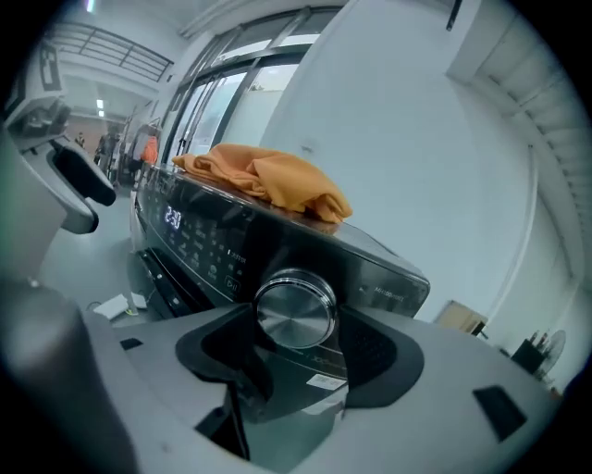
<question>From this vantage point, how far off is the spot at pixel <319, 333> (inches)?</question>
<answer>~3.7 inches</answer>
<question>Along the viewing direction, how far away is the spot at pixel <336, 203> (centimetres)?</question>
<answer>~15.2 centimetres</answer>
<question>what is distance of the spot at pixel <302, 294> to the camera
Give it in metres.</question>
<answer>~0.091 metres</answer>
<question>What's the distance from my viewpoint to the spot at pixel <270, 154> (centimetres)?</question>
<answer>~16.5 centimetres</answer>
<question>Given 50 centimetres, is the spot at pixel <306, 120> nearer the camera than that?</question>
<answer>nope</answer>
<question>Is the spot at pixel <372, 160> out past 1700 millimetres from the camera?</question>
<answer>nope</answer>
